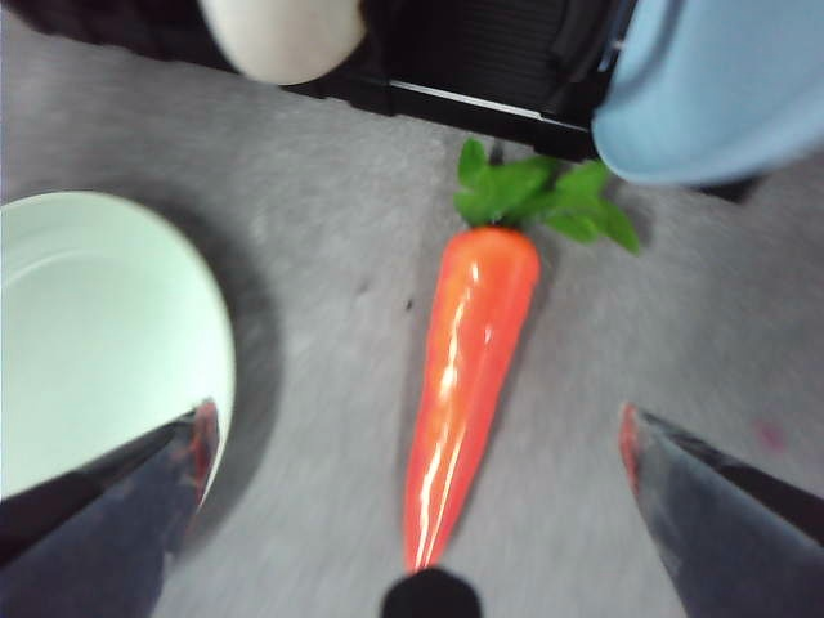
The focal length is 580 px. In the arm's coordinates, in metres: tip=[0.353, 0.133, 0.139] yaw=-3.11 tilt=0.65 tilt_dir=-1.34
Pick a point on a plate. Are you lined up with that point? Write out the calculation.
Plate: pixel (90, 335)
Where the gripper would land if lowered vertically: (457, 439)
Gap right in the picture ≈ -0.185 m
Gap up in the picture ≈ 0.051 m
Picture right, in the arm's axes = (cos(yaw), sin(yaw)) = (cos(-3.11), sin(-3.11)) = (-1.000, -0.032)
Picture up, in the arm's axes = (-sin(yaw), cos(yaw)) = (0.032, -1.000)
Move = gap right × picture right + gap up × picture up = -0.185 × (-1.000, -0.032) + 0.051 × (0.032, -1.000) = (0.187, -0.045) m
Target = tip + move = (0.353, 0.133) + (0.187, -0.045) = (0.540, 0.088) m
Length of the move = √(0.187² + (-0.045)²) = 0.192 m
Lined up (within 0.02 m)? 0.192 ≥ 0.02, so no
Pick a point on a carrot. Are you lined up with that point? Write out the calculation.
Carrot: pixel (464, 375)
Where the gripper would land if lowered vertically: (457, 439)
Gap right in the picture ≈ 0.004 m
Gap up in the picture ≈ 0.025 m
Picture right, in the arm's axes = (cos(yaw), sin(yaw)) = (cos(-3.11), sin(-3.11)) = (-1.000, -0.032)
Picture up, in the arm's axes = (-sin(yaw), cos(yaw)) = (0.032, -1.000)
Move = gap right × picture right + gap up × picture up = 0.004 × (-1.000, -0.032) + 0.025 × (0.032, -1.000) = (-0.003, -0.025) m
Target = tip + move = (0.353, 0.133) + (-0.003, -0.025) = (0.350, 0.108) m
Length of the move = √((-0.003)² + (-0.025)²) = 0.025 m
Lined up (within 0.02 m)? 0.025 ≥ 0.02, so no
